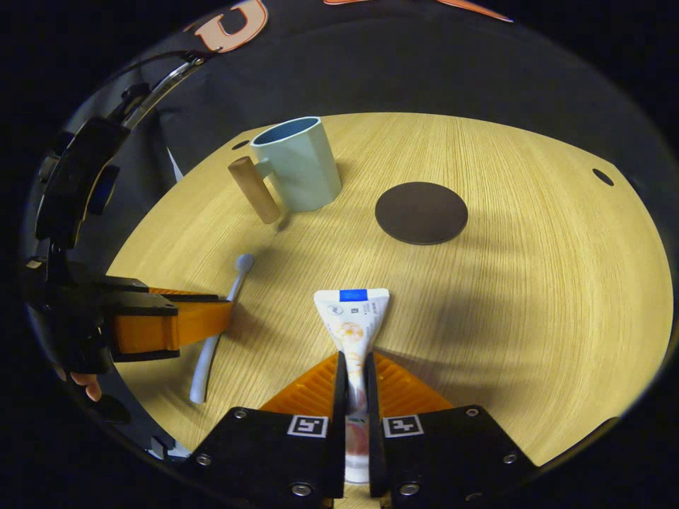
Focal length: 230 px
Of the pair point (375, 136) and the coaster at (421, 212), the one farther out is point (375, 136).
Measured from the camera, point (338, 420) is 2.7 in away.
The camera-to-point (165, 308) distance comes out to 4.3 in.
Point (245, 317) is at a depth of 7.4 in.
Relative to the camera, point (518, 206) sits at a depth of 7.2 in.
